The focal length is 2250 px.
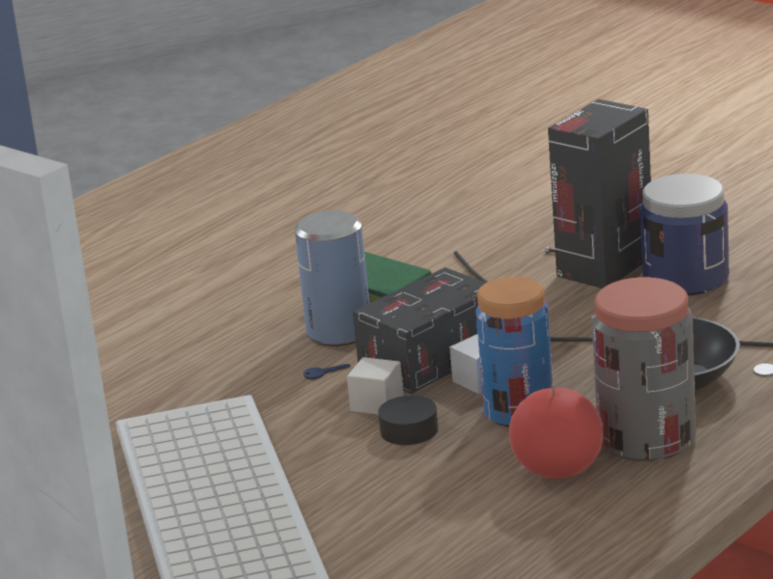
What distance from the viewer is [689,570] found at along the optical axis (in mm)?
1858

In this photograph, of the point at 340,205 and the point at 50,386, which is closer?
the point at 50,386

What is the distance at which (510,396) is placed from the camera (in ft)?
6.676

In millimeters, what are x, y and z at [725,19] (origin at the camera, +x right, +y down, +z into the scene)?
(449, -358, 2988)

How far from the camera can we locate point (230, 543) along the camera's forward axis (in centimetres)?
188.6

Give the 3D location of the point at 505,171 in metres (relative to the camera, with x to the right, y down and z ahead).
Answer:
(0.137, -0.136, 2.593)

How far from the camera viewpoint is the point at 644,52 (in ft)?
9.525

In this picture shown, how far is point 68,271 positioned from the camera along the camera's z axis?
4.030 ft

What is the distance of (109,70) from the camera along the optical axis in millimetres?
5627

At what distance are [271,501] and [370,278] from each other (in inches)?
15.70

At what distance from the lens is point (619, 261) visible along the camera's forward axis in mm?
2303

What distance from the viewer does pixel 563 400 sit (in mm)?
1941

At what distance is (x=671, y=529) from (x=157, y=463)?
46.7 centimetres

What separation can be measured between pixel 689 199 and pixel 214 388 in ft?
1.655

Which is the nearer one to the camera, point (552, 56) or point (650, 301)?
point (650, 301)

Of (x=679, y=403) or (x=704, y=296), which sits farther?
(x=704, y=296)

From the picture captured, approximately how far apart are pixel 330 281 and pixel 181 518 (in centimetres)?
35.8
